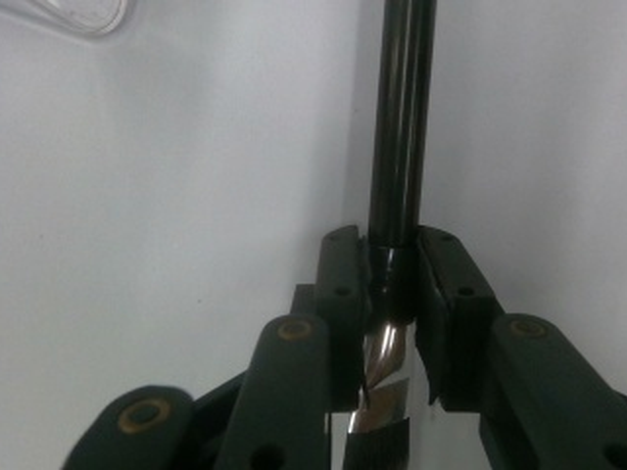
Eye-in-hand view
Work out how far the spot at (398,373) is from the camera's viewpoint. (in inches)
about 3.4 in
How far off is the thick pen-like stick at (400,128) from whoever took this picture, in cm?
about 7.9 cm
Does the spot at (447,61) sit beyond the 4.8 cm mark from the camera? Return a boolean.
true
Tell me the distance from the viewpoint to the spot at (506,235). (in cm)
about 10.4 cm
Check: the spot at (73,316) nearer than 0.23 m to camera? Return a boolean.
true
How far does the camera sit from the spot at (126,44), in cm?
about 10.5 cm
